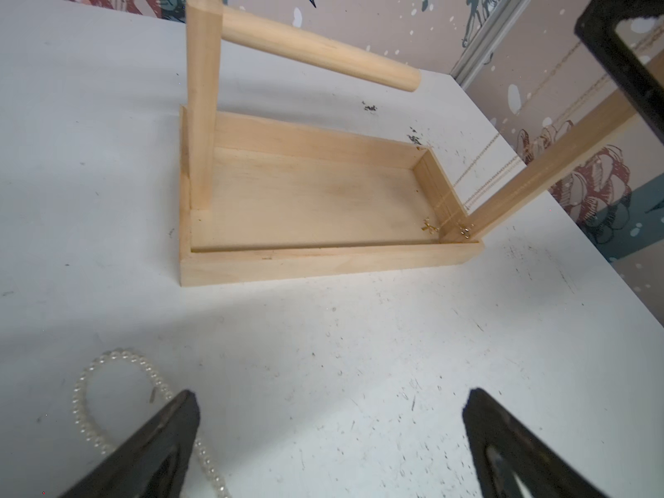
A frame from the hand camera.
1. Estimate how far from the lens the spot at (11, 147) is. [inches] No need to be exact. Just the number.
8
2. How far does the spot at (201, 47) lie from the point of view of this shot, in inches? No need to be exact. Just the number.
5
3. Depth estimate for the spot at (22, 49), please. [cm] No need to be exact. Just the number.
26
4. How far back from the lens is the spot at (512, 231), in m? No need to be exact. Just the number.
0.42
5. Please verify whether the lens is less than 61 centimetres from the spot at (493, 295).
Yes
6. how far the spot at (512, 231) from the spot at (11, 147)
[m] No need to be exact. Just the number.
0.56
